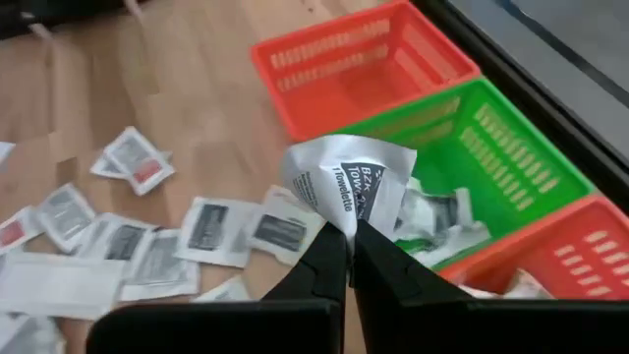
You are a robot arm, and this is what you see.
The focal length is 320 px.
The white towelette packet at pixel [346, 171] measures 4.5cm across.
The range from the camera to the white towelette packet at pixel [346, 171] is 11.0cm.
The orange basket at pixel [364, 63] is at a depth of 31.4cm.
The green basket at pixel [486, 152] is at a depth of 24.7cm.
